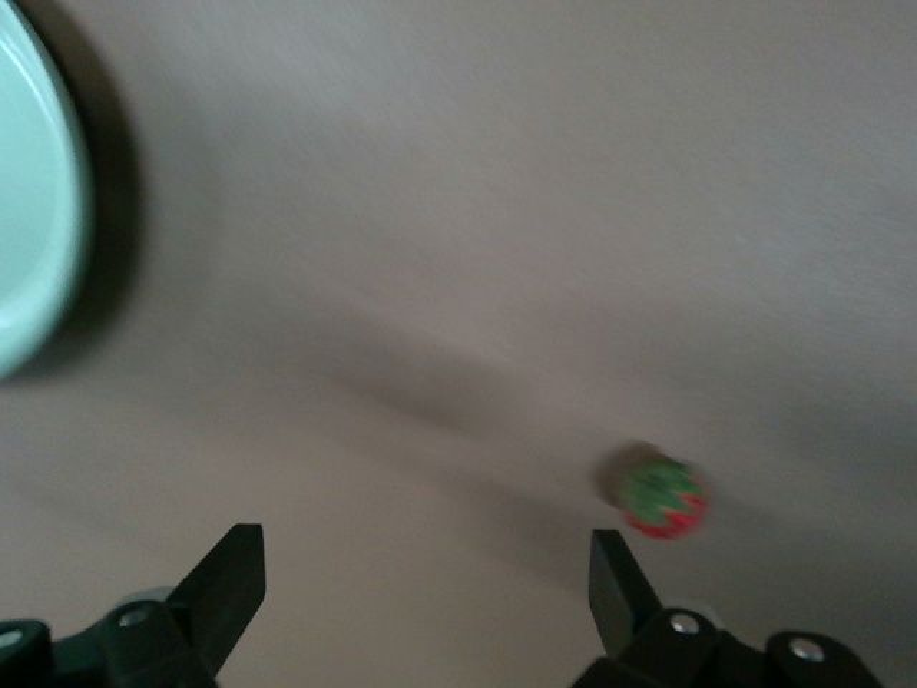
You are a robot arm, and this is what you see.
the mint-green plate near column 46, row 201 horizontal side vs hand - Left.
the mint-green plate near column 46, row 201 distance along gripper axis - 89 millimetres.
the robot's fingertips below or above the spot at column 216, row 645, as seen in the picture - Above.
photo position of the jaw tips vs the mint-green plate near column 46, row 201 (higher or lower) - Lower.
